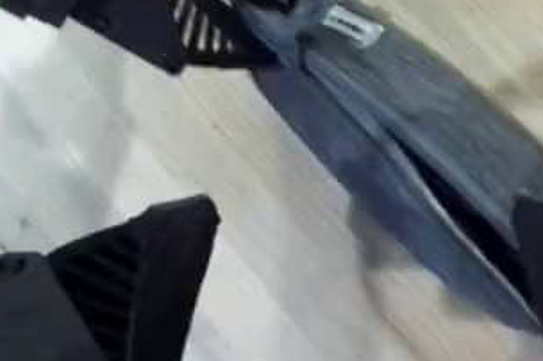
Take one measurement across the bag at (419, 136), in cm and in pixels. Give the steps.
Physical size ~ 8.5 cm
Opposite edges: (359, 201), (470, 82)
Size in the image = sqrt((470 - 359)**2 + (201 - 82)**2) = 163 px
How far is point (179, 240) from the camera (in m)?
0.167
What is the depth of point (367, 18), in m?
0.347
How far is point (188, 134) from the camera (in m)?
0.420
